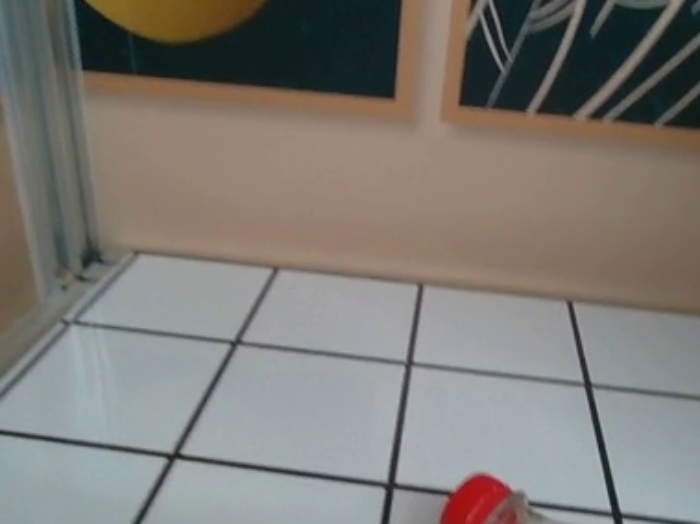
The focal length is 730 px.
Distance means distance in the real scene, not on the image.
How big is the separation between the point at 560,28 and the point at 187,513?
1.165 ft

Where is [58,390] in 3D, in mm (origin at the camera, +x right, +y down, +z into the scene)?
(-148, 66, 373)

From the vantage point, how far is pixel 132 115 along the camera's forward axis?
0.526 m

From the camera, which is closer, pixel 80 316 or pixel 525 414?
pixel 525 414

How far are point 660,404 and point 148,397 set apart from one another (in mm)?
269

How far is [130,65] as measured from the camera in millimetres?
511

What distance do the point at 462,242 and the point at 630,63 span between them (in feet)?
0.524

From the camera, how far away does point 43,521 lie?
29.2 cm

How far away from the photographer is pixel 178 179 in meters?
0.541

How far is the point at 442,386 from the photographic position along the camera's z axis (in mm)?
388

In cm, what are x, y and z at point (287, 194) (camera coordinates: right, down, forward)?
(-4.4, -4.7, 53.2)

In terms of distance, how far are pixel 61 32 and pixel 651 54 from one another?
0.380 m

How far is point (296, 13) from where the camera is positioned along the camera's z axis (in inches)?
18.88

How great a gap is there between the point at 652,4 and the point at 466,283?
21.7cm

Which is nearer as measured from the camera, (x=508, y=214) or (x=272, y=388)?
(x=272, y=388)

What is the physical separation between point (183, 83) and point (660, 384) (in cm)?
36.1

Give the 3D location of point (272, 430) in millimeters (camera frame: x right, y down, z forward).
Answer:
(-37, 82, 350)

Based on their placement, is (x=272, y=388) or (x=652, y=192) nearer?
(x=272, y=388)

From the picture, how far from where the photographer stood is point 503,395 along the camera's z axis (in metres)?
0.383

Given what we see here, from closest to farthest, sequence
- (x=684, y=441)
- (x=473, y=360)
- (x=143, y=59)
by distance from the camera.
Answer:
(x=684, y=441) < (x=473, y=360) < (x=143, y=59)

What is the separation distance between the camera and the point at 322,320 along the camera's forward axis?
0.447m

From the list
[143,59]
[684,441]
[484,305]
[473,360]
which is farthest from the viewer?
[143,59]

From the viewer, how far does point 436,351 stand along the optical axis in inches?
16.56
